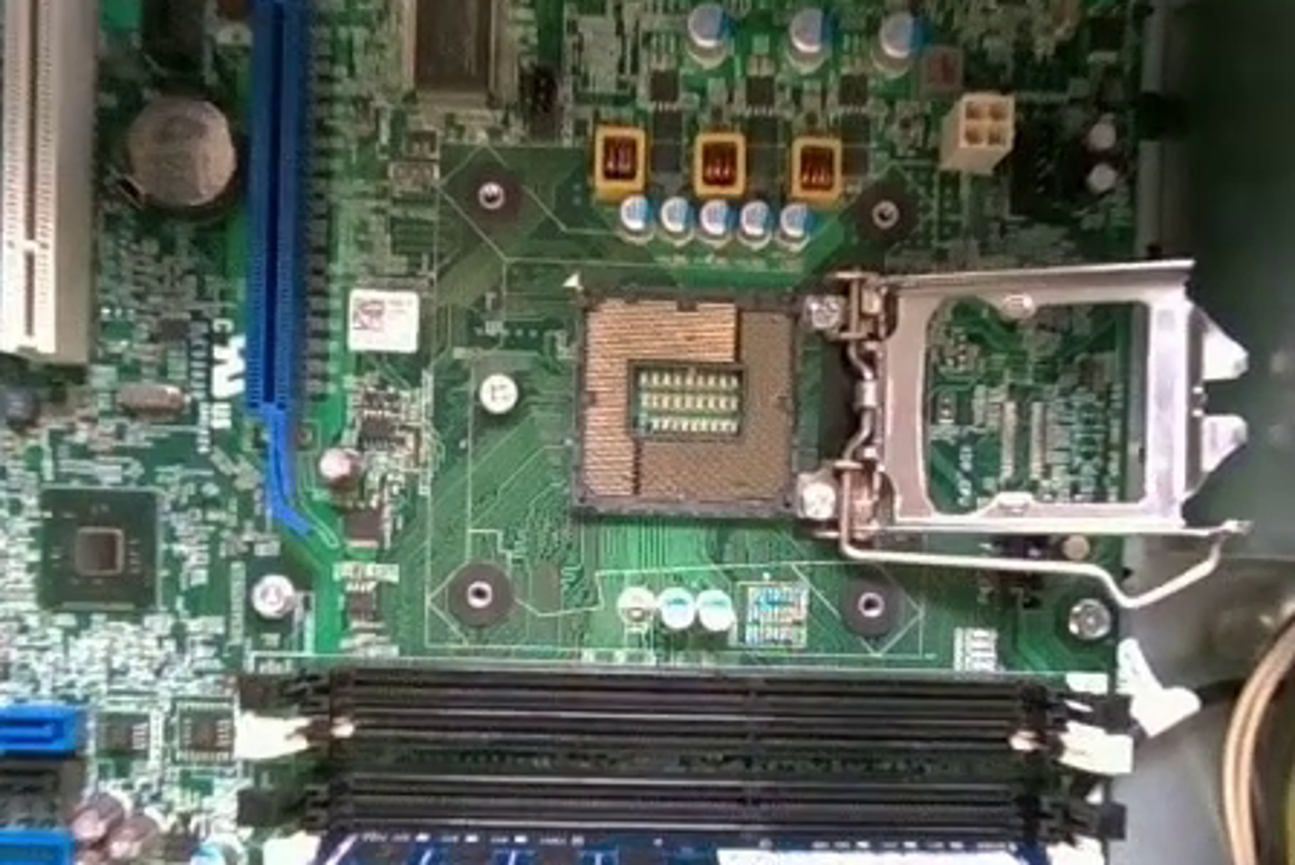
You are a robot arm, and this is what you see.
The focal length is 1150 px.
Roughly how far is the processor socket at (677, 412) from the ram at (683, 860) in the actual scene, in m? They're about 0.083 meters apart.
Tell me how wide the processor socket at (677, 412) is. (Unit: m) I'd estimate 0.040 meters.
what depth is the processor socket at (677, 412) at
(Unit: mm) It's roughly 217 millimeters from the lens.
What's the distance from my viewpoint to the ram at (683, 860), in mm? Roughly 204 millimeters from the viewpoint.
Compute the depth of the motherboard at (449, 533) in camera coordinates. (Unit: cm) Roughly 21.6 centimeters from the viewpoint.
